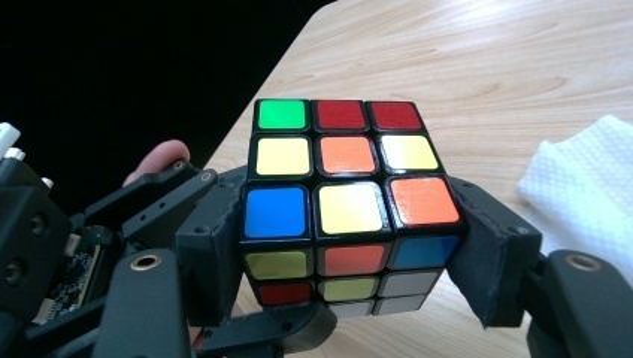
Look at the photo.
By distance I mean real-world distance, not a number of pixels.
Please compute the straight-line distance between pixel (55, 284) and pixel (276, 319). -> 0.09 m.
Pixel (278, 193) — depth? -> 0.08 m.
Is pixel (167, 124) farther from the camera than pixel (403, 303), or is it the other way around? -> Pixel (167, 124).
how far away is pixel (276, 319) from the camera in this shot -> 0.10 m.
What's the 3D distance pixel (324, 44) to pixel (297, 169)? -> 0.45 m.
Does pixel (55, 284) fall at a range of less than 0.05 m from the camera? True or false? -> False.
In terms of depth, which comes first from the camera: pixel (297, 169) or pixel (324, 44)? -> Pixel (297, 169).
